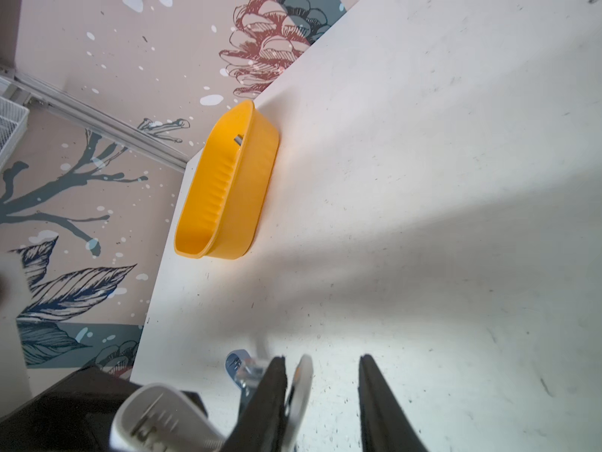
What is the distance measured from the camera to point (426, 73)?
9.86 inches

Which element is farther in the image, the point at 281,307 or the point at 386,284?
the point at 281,307

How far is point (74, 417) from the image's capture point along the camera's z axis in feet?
0.431

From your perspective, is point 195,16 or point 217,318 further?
point 195,16

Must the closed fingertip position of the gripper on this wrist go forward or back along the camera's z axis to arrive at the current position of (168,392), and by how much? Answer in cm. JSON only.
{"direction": "forward", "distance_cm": 2.2}

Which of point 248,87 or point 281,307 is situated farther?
point 248,87

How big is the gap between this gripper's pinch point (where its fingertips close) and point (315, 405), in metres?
0.175

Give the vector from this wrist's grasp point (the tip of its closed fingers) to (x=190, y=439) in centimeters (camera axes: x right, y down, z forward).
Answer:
(-5.3, 3.5, 1.8)

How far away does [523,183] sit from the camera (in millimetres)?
163

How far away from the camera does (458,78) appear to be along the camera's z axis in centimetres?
22.2

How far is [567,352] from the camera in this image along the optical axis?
128 mm

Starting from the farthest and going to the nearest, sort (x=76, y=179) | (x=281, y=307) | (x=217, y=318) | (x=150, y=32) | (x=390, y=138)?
(x=76, y=179) > (x=150, y=32) > (x=217, y=318) > (x=281, y=307) > (x=390, y=138)

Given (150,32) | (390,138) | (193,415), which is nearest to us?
(193,415)

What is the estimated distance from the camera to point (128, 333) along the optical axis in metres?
0.674

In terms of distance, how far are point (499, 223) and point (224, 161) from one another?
463 mm

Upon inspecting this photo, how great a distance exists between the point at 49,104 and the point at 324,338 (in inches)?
32.55

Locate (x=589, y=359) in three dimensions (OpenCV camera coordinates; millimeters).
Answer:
(152, 66, 122)

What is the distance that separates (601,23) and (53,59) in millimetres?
883

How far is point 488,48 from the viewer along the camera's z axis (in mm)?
209

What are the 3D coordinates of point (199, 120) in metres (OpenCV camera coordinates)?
(-0.268, -0.266, 0.706)

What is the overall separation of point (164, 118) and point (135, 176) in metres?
0.180

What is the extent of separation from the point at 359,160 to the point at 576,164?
178 millimetres

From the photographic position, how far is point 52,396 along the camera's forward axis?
13.5 centimetres

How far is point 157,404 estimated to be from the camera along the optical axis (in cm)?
11.4

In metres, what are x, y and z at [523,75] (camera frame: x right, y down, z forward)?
(0.175, -0.110, 0.182)

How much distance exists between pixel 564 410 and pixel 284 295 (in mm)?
243

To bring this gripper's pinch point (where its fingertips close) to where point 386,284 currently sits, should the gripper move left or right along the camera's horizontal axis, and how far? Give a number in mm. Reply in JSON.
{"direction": "right", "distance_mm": 68}
